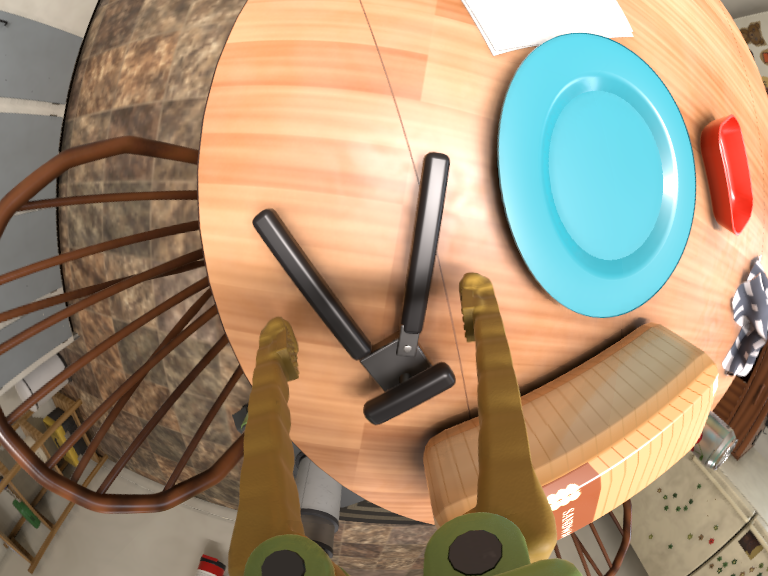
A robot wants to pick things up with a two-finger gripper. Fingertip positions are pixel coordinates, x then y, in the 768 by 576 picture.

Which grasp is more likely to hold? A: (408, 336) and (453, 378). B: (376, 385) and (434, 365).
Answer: A

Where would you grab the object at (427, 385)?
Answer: [[361, 400], [452, 348]]

